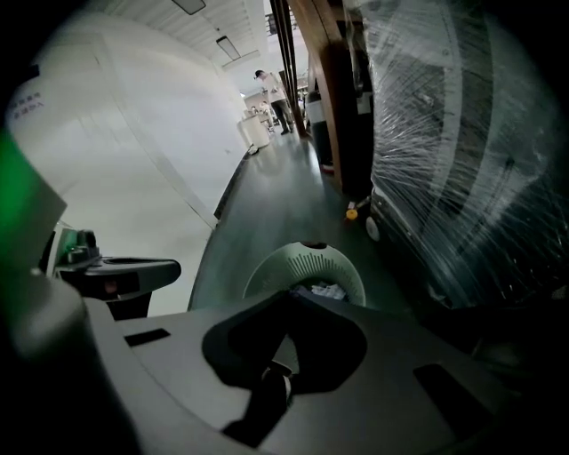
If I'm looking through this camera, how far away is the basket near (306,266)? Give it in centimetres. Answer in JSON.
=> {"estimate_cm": 51.5}
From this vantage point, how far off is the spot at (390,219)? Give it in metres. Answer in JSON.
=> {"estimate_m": 0.421}
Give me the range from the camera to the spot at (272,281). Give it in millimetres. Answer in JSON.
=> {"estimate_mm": 475}
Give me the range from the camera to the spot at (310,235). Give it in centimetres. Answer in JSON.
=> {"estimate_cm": 80.1}
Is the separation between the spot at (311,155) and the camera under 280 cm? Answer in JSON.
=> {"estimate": true}
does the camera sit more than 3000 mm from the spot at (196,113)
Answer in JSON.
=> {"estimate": false}
